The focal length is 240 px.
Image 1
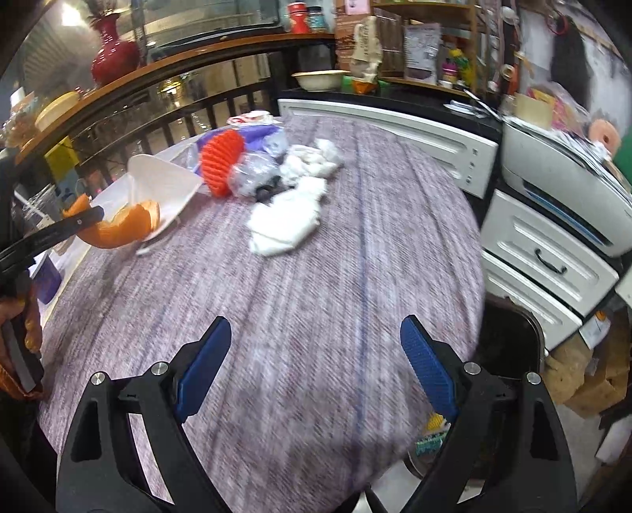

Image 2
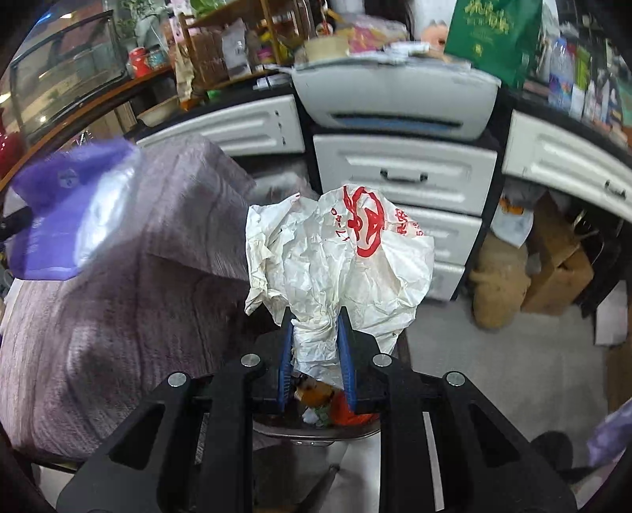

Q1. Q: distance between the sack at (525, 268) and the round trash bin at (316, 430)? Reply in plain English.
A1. My estimate is 0.838 m.

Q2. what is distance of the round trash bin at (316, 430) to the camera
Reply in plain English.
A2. 0.195 m from the camera.

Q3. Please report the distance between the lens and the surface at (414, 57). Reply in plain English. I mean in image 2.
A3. Its depth is about 0.325 m.

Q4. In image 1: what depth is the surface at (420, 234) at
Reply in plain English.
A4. I'd estimate 0.214 m.

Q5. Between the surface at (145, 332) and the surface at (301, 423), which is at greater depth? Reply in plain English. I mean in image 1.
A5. Farther: the surface at (145, 332)

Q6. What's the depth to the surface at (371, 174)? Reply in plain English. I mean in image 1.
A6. Close to 0.298 m.

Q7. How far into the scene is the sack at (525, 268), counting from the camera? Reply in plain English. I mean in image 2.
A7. Approximately 0.606 m.

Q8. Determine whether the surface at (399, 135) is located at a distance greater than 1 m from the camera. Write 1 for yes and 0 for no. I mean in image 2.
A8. 0

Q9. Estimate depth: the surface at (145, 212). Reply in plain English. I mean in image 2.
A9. 0.208 m or so.

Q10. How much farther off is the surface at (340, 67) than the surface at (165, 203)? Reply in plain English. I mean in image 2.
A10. Something like 0.145 m.

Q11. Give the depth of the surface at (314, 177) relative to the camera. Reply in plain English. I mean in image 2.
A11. Looks like 0.635 m.

